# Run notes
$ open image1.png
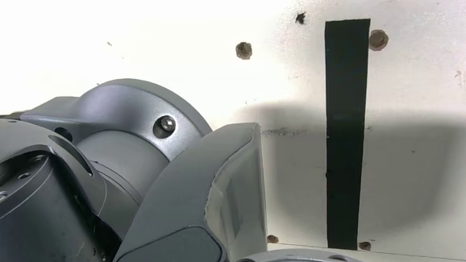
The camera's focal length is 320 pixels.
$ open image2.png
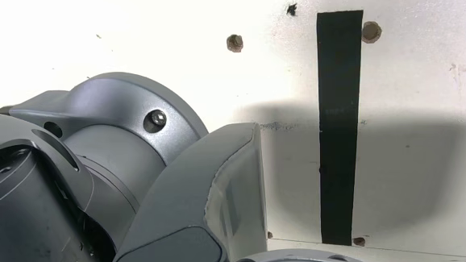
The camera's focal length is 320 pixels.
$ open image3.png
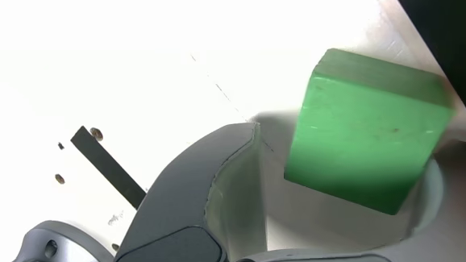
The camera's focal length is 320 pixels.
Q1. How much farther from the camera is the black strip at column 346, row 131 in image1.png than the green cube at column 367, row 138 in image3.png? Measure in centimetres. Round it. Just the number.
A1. 8

